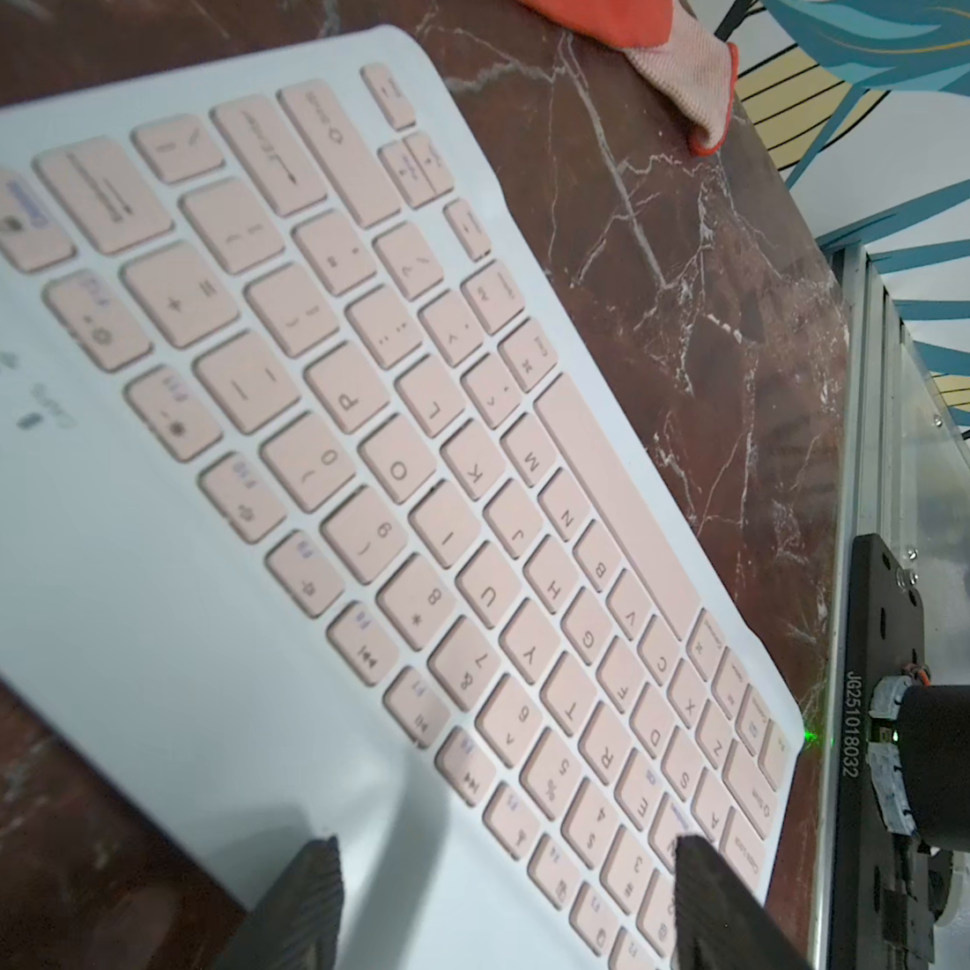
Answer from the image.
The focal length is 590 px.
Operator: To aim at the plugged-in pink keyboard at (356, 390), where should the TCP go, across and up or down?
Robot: Left 3.1 centimetres; up 5.6 centimetres
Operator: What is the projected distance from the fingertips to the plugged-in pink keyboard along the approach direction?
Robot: Around 6.1 centimetres
